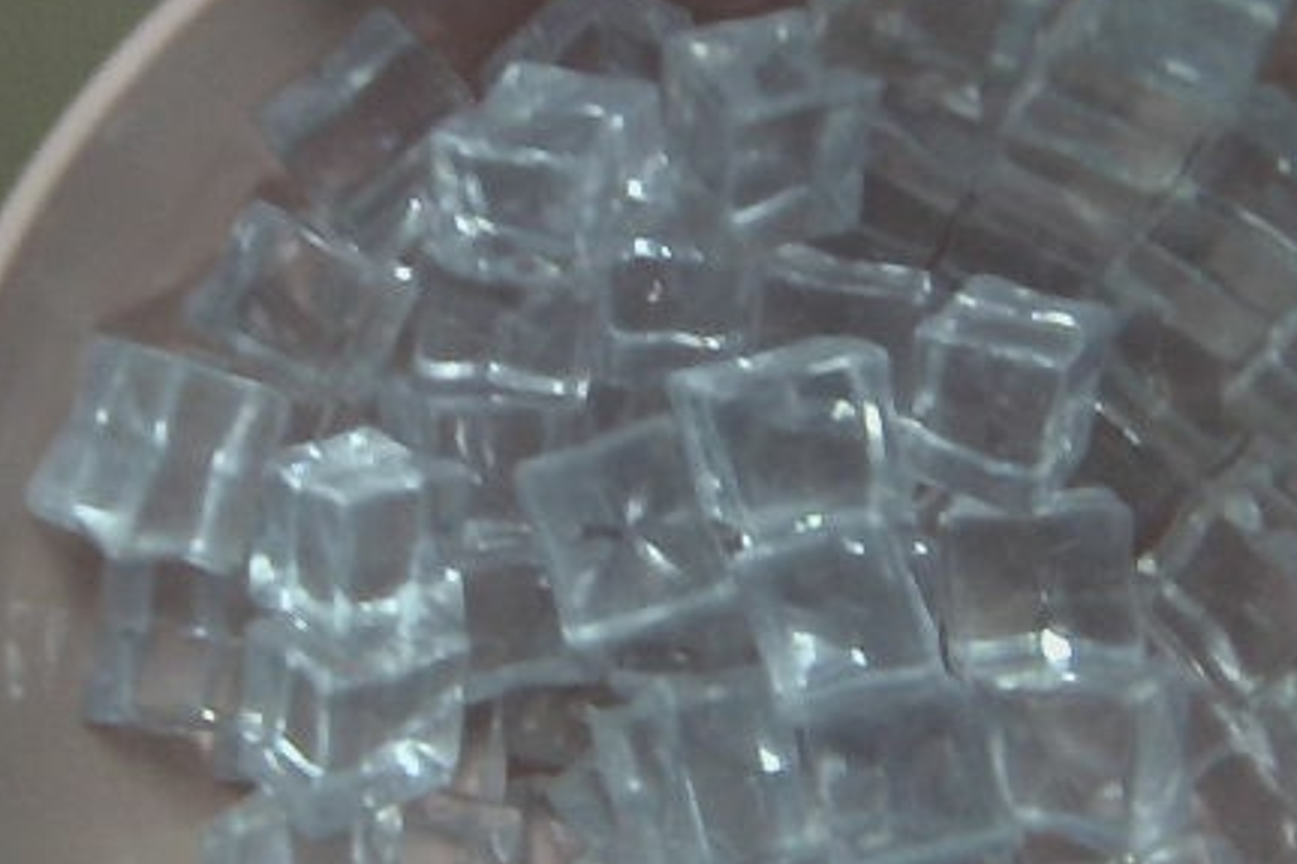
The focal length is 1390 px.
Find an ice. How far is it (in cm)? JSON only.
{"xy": [151, 468], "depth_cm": 18.1}
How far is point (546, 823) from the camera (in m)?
0.191
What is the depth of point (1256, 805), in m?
0.175
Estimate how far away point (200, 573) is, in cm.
18.2
